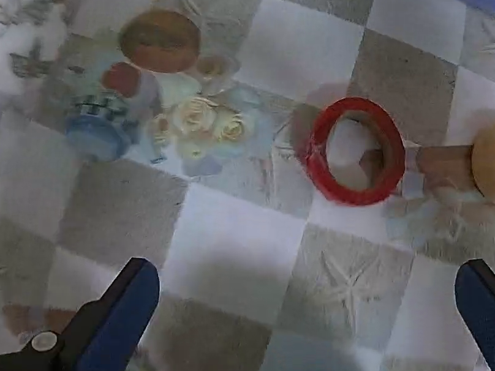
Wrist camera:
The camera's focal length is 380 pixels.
Sharing only one half of the picture, left or right, which half would mostly show the red tape roll?
A) left B) right
B) right
Does hugging the right side of the frame give less or more clearance from the red tape roll than hugging the left side?
A) less B) more
A) less
